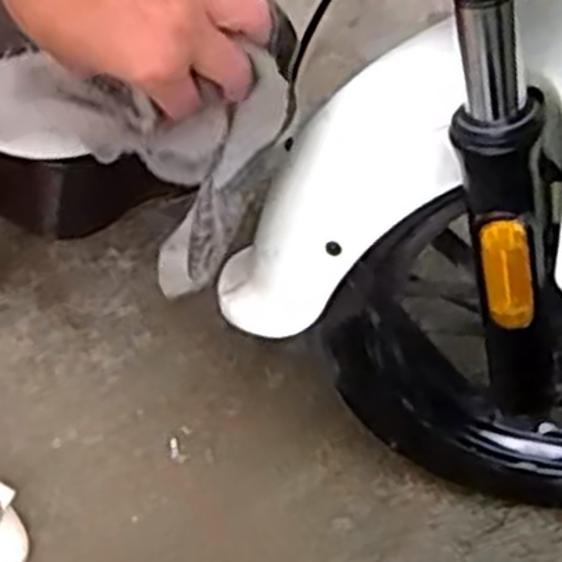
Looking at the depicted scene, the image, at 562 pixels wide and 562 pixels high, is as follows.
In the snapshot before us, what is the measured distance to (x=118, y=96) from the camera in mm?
513

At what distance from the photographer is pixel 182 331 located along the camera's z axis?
0.859m

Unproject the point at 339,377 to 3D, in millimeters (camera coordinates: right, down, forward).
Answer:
(41, 67, 690)

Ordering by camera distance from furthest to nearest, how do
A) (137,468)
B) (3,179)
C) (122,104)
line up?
1. (137,468)
2. (3,179)
3. (122,104)

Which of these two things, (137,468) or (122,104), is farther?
(137,468)

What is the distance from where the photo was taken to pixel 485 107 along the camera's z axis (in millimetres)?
478

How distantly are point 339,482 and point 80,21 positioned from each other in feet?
1.477

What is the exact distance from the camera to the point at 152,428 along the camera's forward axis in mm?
808

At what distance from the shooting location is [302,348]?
0.830m

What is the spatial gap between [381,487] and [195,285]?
281mm

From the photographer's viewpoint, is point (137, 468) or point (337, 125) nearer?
point (337, 125)

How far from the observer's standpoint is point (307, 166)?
0.578m

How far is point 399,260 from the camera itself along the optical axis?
61.6cm

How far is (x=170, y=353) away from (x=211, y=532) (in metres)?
0.163

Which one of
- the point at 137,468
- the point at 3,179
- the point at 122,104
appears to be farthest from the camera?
the point at 137,468

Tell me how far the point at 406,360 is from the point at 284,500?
0.532 ft

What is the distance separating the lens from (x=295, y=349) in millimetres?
832

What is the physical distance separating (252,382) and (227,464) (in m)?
0.074

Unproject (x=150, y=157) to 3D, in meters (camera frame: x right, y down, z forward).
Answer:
(-0.075, -0.070, 0.571)

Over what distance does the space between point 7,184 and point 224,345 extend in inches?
10.40

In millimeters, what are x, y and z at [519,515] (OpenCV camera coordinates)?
(183, 181, 765)

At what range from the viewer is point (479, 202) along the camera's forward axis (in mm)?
508
